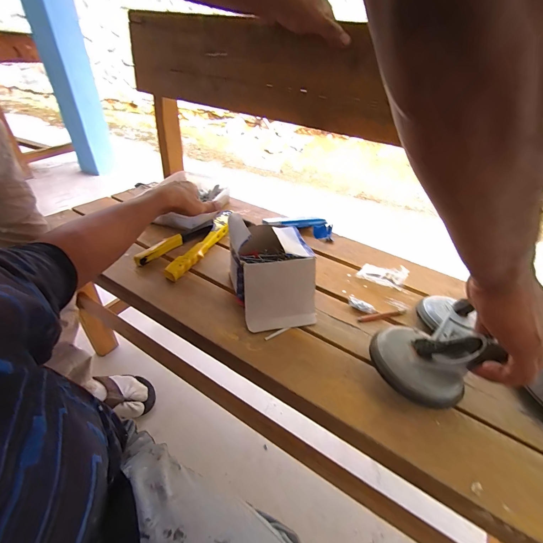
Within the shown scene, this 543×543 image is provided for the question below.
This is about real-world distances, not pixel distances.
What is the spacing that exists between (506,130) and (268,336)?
338mm

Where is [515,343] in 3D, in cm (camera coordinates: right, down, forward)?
(23.6, 6.9, 26.9)

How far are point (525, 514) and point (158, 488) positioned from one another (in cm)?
40.1

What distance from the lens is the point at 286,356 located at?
38.8cm

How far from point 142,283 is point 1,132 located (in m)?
0.275

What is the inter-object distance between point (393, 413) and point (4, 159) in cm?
60.8

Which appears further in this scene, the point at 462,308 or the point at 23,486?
the point at 462,308

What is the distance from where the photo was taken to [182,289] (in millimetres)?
479

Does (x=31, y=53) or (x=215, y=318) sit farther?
(x=31, y=53)

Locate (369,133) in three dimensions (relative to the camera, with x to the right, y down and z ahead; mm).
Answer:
(163, -230, 464)

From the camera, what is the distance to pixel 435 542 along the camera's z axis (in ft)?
1.327

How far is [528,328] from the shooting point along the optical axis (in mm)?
260

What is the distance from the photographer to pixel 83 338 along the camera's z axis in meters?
0.634

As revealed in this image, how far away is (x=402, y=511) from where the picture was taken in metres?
0.427

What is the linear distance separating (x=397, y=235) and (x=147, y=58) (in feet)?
6.542

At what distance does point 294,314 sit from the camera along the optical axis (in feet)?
1.447

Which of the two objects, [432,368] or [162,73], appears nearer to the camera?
[432,368]

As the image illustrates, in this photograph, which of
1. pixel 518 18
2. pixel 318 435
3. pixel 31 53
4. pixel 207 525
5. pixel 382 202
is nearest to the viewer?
pixel 518 18

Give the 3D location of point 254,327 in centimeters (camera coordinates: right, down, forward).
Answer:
(-2.6, 8.4, 41.7)

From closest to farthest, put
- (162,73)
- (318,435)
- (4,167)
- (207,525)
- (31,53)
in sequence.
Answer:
(207,525), (4,167), (162,73), (318,435), (31,53)

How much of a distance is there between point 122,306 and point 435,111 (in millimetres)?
864

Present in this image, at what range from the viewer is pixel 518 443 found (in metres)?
0.326

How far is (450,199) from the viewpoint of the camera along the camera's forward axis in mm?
207
